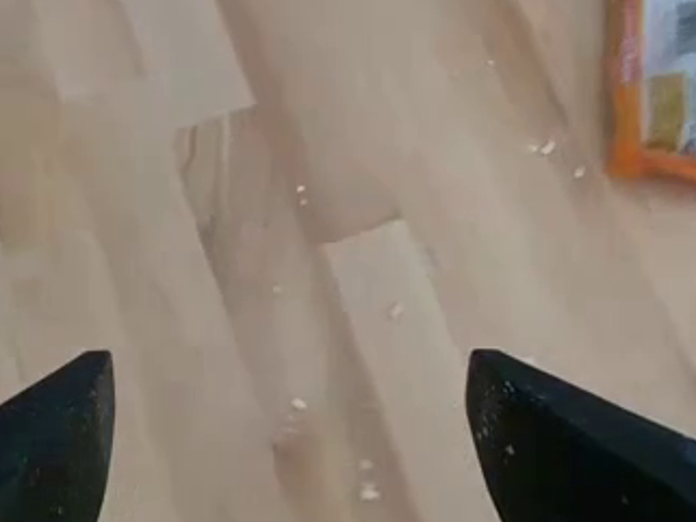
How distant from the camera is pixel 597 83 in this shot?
36.8cm

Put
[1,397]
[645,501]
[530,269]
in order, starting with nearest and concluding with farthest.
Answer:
[645,501] → [1,397] → [530,269]

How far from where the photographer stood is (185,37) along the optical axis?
35.4cm

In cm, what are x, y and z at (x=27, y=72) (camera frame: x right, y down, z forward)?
(-16.5, -9.7, 34.1)

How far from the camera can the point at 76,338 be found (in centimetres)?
30.9

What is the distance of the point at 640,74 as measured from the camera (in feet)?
1.125

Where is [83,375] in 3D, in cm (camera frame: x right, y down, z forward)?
(-3.5, 1.5, 8.9)

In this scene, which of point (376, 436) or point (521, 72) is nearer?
point (376, 436)

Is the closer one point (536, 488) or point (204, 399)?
point (536, 488)

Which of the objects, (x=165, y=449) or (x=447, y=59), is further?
(x=447, y=59)

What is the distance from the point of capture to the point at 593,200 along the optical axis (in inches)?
13.83

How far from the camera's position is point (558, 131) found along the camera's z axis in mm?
359

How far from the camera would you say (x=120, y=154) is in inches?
13.15

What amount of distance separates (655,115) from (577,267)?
0.242 ft

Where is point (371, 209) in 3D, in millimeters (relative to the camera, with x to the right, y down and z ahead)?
(10, -25, 340)

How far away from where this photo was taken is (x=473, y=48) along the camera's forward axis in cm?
36.7

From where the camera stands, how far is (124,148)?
0.335 m

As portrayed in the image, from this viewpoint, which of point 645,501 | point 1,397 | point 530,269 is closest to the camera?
point 645,501

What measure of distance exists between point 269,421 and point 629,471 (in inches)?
9.72

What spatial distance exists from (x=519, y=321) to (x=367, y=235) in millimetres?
78

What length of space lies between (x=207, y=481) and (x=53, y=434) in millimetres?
241

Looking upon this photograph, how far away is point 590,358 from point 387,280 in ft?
0.311

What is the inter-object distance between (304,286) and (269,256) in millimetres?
22
